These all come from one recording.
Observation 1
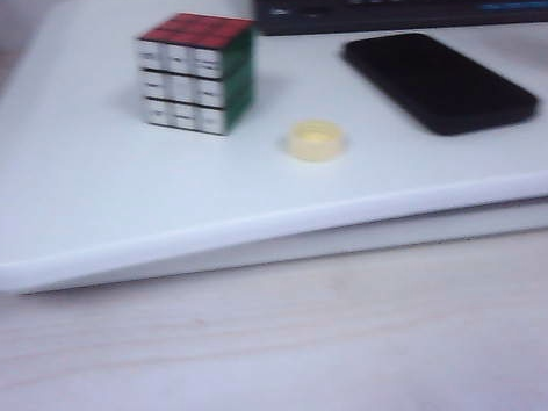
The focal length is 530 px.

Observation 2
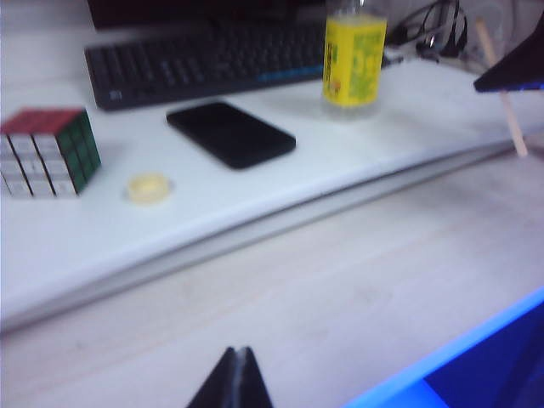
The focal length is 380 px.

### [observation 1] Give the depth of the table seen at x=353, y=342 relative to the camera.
Somewhere near 28 centimetres.

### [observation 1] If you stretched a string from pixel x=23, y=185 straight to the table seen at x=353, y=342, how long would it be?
Best guess: 21 centimetres.

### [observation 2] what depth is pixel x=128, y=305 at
Roughly 31 centimetres.

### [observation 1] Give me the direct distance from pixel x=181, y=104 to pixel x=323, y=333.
Roughly 17 centimetres.

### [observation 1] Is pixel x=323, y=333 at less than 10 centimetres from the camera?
no

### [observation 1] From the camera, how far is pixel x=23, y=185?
The camera is 31 centimetres from pixel x=23, y=185.

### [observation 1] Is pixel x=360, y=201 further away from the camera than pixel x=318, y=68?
no

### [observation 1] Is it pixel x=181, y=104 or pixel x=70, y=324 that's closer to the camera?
Pixel x=70, y=324, I think.

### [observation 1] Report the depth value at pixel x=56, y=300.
31 centimetres or so.

